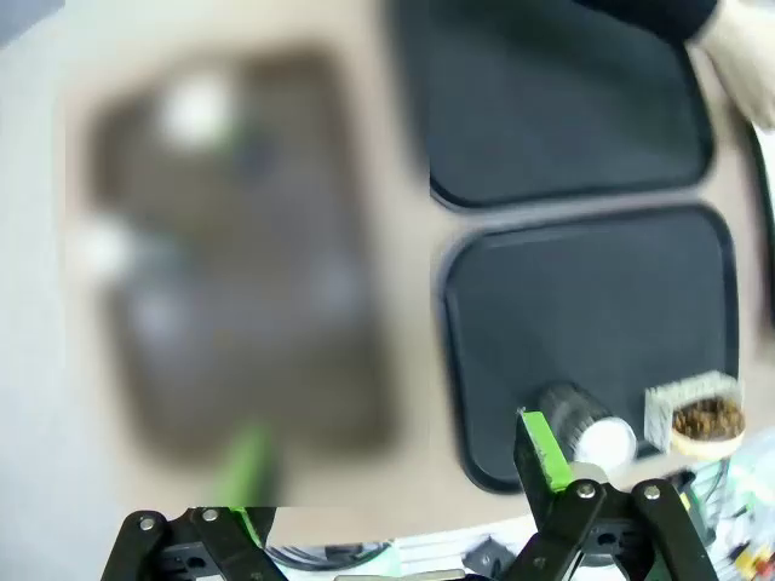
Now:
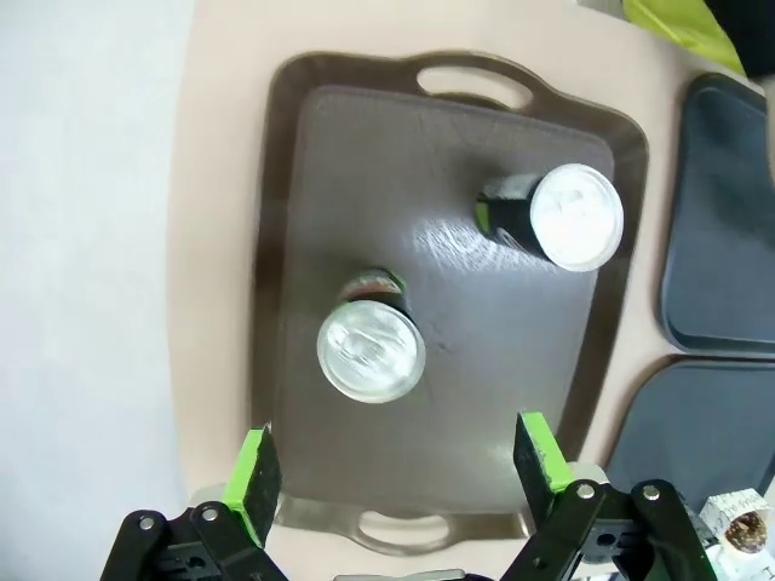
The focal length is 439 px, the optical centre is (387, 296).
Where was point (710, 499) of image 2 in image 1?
[647, 392]
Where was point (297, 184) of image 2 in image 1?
[118, 192]
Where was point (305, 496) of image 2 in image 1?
[184, 445]
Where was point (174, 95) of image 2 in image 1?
[50, 163]
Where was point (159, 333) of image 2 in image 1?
[67, 329]
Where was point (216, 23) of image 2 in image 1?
[65, 111]
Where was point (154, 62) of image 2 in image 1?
[38, 148]
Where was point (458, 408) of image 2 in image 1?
[266, 328]
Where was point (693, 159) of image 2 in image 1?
[417, 48]
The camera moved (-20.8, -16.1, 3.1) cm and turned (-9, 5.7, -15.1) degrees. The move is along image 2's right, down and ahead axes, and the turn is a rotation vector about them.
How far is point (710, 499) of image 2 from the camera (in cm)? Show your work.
Same point in image 1: (647, 392)
Lens distortion: too large to triangulate
Depth by eye ≈ 40.7 cm
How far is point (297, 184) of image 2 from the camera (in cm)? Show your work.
Same point in image 1: (118, 192)
Lens distortion: too large to triangulate
Depth by eye ≈ 31.0 cm
